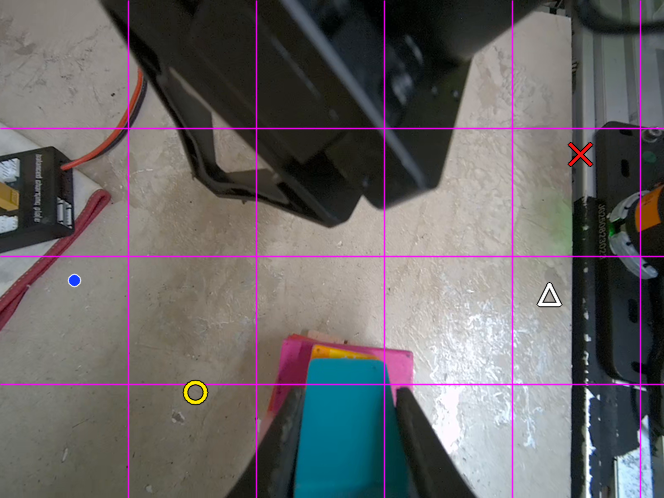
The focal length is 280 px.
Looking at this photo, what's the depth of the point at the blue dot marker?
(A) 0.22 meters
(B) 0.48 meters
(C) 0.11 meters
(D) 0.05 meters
(A)
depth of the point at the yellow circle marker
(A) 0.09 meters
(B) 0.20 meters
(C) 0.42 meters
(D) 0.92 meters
(B)
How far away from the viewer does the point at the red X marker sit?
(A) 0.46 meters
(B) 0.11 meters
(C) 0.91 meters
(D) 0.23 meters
(D)
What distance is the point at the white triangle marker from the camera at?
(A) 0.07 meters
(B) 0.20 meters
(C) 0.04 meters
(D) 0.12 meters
(B)
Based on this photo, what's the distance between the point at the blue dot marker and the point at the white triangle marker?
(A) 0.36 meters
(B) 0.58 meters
(A)
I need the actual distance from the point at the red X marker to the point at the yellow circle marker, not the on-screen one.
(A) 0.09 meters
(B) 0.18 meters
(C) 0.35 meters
(C)
